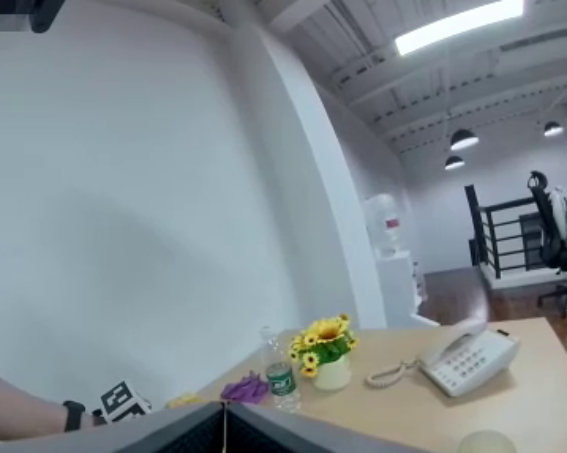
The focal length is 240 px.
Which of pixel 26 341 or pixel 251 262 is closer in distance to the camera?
pixel 26 341

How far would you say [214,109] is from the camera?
1.181m

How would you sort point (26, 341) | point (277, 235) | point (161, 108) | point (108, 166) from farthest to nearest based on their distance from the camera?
point (277, 235)
point (161, 108)
point (108, 166)
point (26, 341)

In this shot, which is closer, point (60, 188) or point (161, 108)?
point (60, 188)

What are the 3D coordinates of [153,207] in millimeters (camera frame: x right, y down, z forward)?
(-441, -83, 761)

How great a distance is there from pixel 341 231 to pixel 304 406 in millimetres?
916

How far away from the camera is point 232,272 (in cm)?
95.2

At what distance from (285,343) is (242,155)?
3.052ft

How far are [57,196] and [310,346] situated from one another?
0.819 m

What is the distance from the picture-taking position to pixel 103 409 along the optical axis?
222mm

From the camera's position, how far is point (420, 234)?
527.3 cm

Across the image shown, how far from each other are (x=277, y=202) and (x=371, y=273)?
753 millimetres

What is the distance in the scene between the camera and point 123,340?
532 mm

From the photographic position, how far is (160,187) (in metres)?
0.805

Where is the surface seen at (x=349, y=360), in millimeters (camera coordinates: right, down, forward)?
(219, 393, 655)

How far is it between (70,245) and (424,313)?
319.7 cm

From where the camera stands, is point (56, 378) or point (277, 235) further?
point (277, 235)

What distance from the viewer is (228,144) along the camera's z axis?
1175mm

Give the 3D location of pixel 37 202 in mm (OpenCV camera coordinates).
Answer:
(-665, -114, 461)

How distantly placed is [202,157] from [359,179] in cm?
223.3

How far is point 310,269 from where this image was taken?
51.20 inches

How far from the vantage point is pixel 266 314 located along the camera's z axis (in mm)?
1029

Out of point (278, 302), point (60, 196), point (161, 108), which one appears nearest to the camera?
point (60, 196)
